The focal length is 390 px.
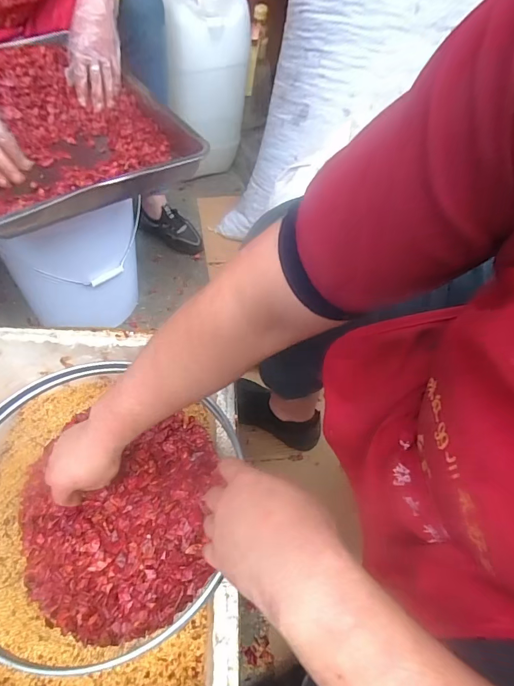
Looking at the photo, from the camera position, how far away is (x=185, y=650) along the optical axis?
0.480 m

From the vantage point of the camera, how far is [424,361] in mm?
457

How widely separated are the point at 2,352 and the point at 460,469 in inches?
25.95

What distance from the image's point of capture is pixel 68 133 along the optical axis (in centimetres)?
76.0

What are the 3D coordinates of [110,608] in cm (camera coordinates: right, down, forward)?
(-17.0, 31.0, 38.0)

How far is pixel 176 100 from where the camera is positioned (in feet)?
3.893

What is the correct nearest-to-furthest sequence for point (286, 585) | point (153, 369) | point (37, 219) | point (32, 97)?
point (286, 585), point (153, 369), point (37, 219), point (32, 97)

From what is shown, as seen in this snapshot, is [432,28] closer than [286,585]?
No

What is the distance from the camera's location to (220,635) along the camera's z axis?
1.307 feet

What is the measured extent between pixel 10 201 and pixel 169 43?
2.068 feet

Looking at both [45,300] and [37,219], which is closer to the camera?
[37,219]

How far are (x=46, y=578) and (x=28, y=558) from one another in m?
0.045

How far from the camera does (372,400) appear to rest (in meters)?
0.483

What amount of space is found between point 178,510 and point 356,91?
3.377 ft

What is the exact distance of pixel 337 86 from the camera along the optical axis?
1.084m

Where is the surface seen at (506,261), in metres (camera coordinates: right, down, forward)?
(0.138, -0.039, 0.263)

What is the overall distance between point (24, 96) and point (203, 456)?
73.6 centimetres

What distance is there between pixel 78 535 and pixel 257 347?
1.142ft

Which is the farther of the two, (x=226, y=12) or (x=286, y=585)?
(x=226, y=12)

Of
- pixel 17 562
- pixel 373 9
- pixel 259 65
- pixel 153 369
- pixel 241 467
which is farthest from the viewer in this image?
pixel 259 65

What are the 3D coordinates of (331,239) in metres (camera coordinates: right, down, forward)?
(0.046, -0.064, 0.302)

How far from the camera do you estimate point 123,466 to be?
1.615ft

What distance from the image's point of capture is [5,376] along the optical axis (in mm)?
643
